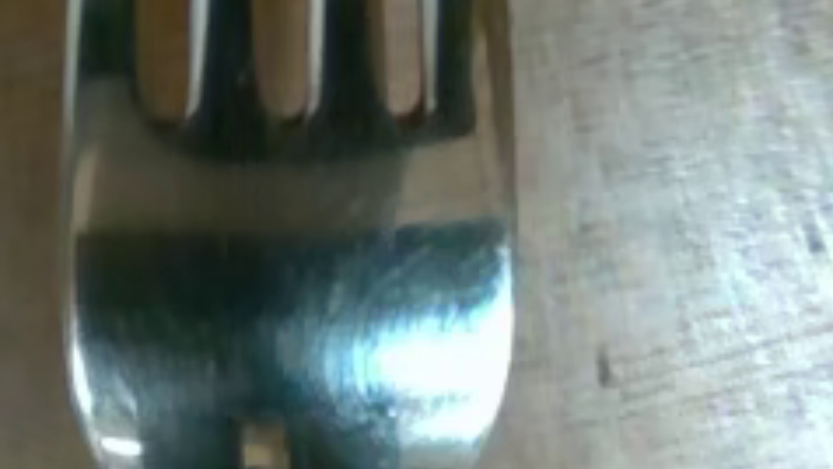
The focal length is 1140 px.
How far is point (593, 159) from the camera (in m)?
0.09
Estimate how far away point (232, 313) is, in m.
0.08
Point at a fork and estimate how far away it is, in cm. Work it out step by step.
Position in the image: (288, 236)
Edge pixels: (64, 150), (512, 150)
Apparent span = 512 - 64 = 448 px
Actual span ~ 3.1 cm
Distance from the camera = focal length * actual span / apparent span = 1140 * 3.1 / 448 = 7.9 cm
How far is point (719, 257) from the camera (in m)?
0.09
